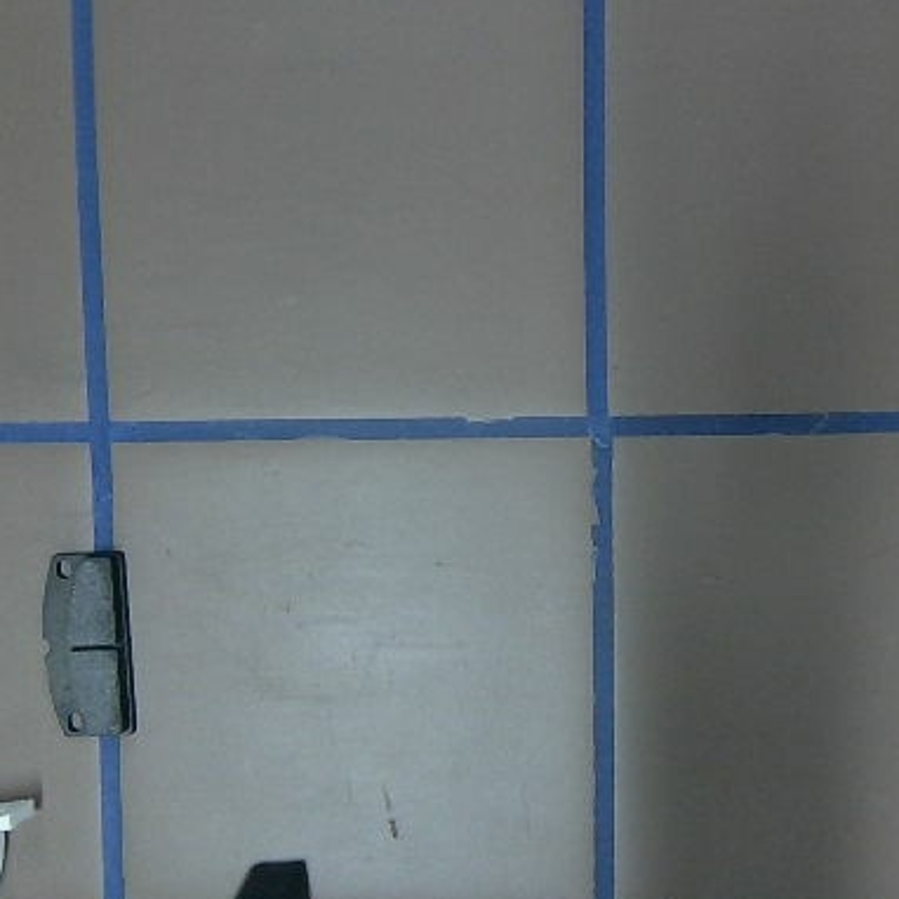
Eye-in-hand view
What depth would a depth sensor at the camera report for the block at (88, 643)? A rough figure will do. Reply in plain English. Seen from the camera, the block at (88, 643) lies at a depth of 521 mm.
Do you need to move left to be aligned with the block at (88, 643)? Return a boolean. True
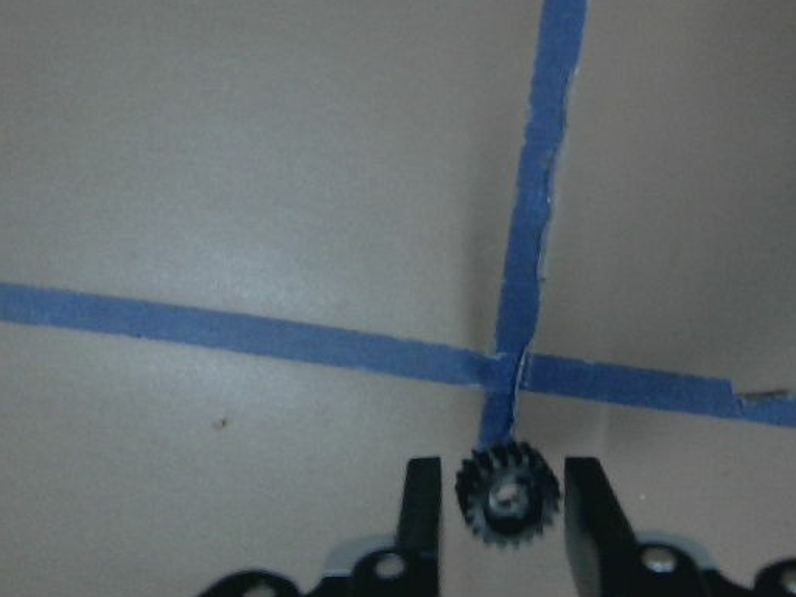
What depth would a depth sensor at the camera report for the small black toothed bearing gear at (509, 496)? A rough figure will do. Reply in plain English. Seen from the camera, the small black toothed bearing gear at (509, 496) lies at a depth of 161 mm.
